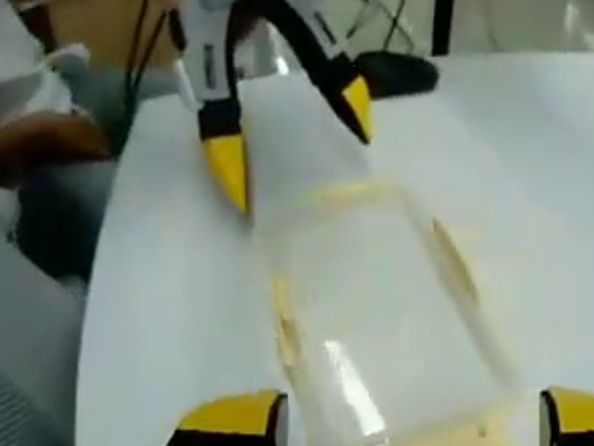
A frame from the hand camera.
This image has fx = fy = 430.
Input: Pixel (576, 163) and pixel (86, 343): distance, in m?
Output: 0.407 metres
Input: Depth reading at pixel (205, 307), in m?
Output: 0.260 metres
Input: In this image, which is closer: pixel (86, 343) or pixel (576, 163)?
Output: Pixel (86, 343)
